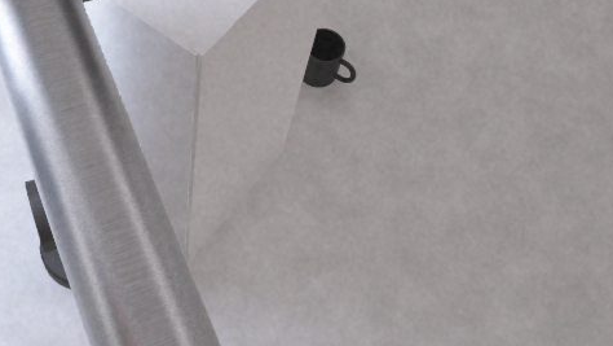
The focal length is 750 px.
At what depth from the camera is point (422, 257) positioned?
1.285m

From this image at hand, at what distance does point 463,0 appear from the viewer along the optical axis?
1560mm

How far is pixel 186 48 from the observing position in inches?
27.84

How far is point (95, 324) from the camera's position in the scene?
475mm

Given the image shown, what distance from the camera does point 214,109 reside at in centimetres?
83.7

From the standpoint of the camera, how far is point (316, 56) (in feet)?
4.703

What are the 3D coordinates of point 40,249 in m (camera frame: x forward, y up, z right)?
(1.144, -0.120, -0.414)

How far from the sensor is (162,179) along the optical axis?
989mm

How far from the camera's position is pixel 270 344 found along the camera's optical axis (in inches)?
46.28
